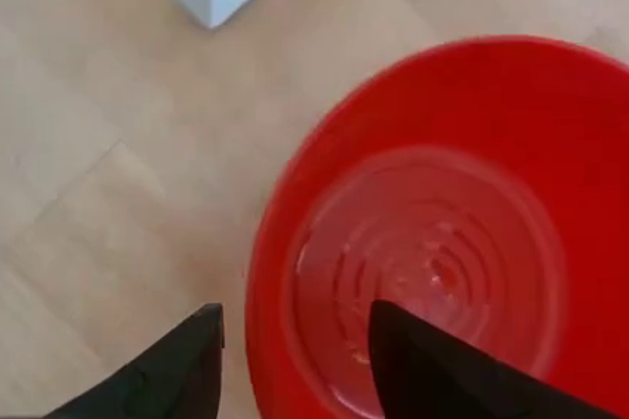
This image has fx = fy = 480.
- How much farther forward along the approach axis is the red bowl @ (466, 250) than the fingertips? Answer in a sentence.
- Looking down the gripper's axis, the fingertips are behind the red bowl @ (466, 250) by 3.3 cm.
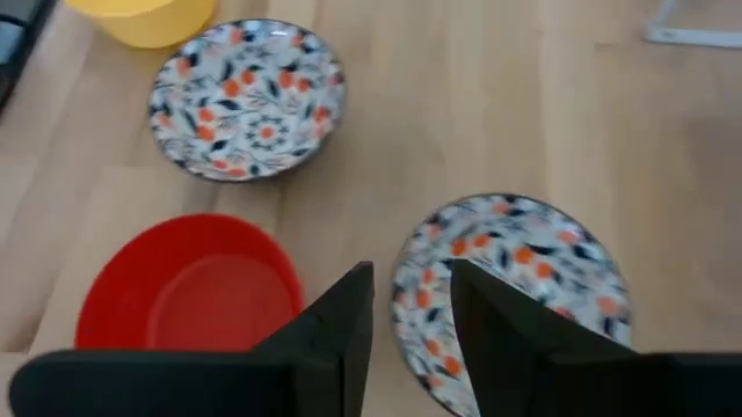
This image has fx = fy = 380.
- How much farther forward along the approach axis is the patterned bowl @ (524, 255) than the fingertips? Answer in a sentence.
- Looking down the gripper's axis, the fingertips are behind the patterned bowl @ (524, 255) by 11.0 cm.
